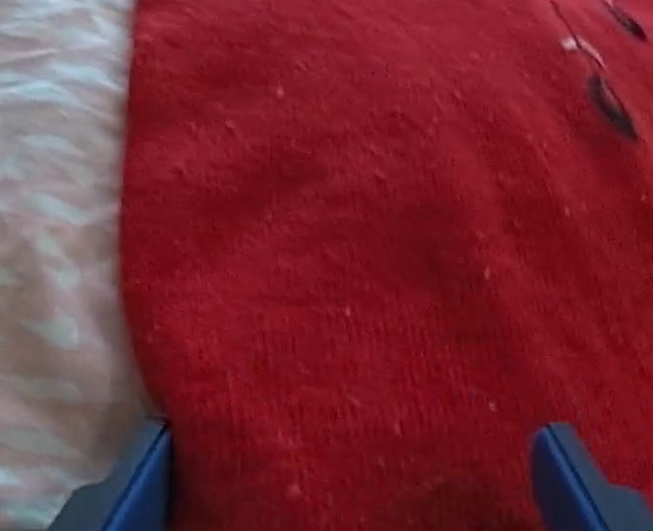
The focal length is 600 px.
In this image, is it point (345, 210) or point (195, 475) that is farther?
point (345, 210)

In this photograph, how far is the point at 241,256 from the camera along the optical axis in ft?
0.412

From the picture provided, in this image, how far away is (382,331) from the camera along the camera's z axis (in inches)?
4.78

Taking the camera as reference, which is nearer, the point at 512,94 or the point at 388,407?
the point at 388,407

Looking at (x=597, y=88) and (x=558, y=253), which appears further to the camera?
(x=597, y=88)

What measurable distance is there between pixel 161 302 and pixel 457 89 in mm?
105

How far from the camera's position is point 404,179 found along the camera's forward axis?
14.2 cm

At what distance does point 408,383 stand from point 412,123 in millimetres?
71

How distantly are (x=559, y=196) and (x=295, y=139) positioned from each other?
0.074 meters

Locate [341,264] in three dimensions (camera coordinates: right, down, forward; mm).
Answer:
(3, 0, 128)

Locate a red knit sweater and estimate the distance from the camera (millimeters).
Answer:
(424, 195), 140 millimeters

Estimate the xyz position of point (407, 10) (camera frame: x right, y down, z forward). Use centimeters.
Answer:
(2.7, -8.8, 19.0)

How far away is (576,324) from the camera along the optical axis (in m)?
0.136

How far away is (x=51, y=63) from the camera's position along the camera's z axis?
14.3 cm

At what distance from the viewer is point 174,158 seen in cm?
13.6

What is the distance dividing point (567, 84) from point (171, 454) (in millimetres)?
175

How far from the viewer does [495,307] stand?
0.423ft

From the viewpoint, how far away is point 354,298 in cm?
12.5
